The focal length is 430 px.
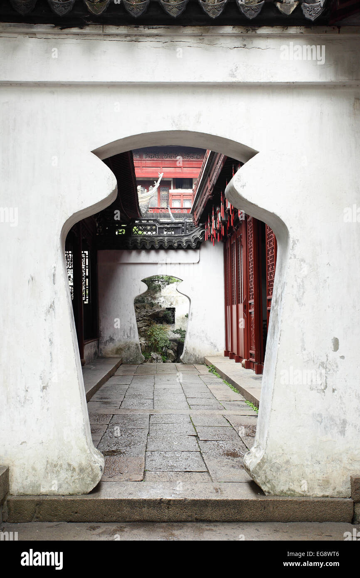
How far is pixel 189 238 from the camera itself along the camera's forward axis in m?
11.0

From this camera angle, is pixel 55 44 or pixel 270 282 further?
pixel 270 282

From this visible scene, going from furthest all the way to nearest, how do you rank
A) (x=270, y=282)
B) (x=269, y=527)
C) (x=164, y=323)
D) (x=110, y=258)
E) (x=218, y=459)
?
1. (x=164, y=323)
2. (x=110, y=258)
3. (x=270, y=282)
4. (x=218, y=459)
5. (x=269, y=527)

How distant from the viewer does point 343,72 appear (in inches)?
116

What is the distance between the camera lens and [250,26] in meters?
2.96

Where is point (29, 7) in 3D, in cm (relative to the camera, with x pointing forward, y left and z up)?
(276, 96, 180)

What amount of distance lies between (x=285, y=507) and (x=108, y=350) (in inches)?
334

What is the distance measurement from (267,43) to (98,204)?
1618 millimetres

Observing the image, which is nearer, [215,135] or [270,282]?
[215,135]

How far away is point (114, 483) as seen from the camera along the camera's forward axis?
301cm

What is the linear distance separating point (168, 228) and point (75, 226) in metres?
3.38

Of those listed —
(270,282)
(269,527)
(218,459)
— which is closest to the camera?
(269,527)

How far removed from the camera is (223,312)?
435 inches

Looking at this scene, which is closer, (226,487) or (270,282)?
(226,487)

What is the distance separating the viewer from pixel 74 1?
273cm

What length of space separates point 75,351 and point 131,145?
1.56 m

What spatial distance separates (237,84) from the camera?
2998 millimetres

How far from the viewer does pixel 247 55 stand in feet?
9.78

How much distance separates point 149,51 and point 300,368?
7.91 feet

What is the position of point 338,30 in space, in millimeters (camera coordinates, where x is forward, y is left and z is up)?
(2941, -1080, 1761)

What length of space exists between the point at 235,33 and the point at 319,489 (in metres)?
3.13

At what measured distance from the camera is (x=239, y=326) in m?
9.03

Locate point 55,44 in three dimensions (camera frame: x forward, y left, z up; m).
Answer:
(2.96, 0.85, 1.68)
